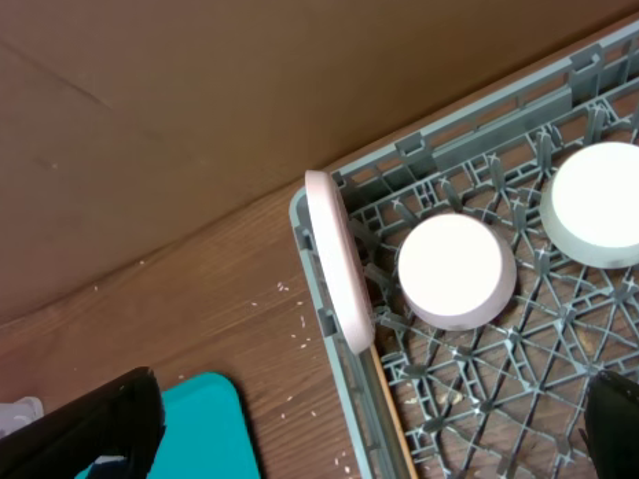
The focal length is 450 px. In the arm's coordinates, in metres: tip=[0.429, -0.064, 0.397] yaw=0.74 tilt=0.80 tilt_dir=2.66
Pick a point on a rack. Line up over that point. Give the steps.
Rack: pixel (487, 384)
Spot straight below the gripper: (500, 377)
Gap right in the image ≈ -0.015 m
Gap up in the image ≈ -0.007 m
Image right, in the arm's axes = (cos(yaw), sin(yaw)) = (cos(0.74), sin(0.74)) = (0.738, 0.674)
Image up, in the arm's axes = (-sin(yaw), cos(yaw)) = (-0.674, 0.738)
Move = gap right × image right + gap up × image up = -0.015 × (0.738, 0.674) + (-0.007) × (-0.674, 0.738) = (-0.006, -0.015) m
Target = tip + move = (0.429, -0.064) + (-0.006, -0.015) = (0.423, -0.079) m
Distance to move = √((-0.006)² + (-0.015)²) = 0.016 m
Lined up before the move (within 0.02 m)? 0.016 < 0.02, so yes
